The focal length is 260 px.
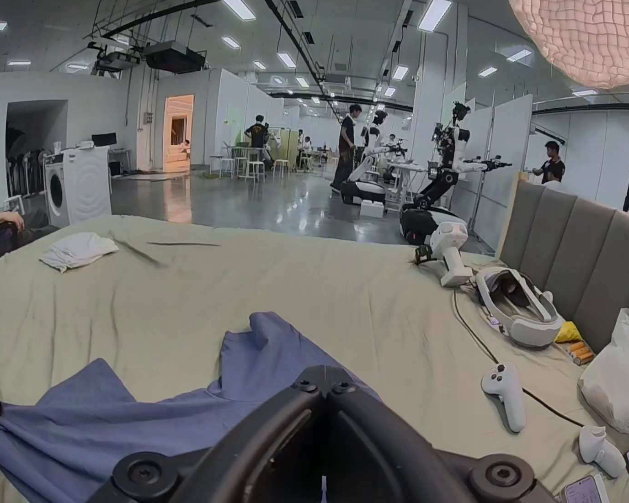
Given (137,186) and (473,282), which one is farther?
(137,186)

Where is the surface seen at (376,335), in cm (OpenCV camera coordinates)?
(11.7, 16.1, 47.0)

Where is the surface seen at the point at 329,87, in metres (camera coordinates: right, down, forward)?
(0.388, -4.733, 6.506)

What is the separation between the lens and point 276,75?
6.356 metres

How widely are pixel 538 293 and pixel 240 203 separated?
357.8cm

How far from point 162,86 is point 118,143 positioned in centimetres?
204.3

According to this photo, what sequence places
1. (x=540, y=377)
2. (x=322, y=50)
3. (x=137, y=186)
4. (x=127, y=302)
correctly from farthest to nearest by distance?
(x=322, y=50), (x=137, y=186), (x=127, y=302), (x=540, y=377)

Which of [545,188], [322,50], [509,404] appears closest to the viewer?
[509,404]

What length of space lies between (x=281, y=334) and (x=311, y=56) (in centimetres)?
813.1

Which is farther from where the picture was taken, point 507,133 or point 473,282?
point 507,133

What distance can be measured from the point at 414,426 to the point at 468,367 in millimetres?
177

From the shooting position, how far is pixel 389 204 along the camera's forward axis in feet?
12.660

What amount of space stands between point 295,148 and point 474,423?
6782 mm

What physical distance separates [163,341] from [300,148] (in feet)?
21.842

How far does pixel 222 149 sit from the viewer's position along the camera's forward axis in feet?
21.218

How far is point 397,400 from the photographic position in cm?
32.8

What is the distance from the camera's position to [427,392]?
34.1 cm

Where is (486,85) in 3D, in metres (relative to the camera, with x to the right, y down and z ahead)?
(4.507, -4.468, 4.956)

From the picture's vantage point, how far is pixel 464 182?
11.231 feet

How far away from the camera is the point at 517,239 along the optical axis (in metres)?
0.786

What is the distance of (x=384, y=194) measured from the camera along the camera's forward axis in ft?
12.227

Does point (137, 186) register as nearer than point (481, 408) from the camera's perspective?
No

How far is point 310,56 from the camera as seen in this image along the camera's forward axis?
6114 millimetres
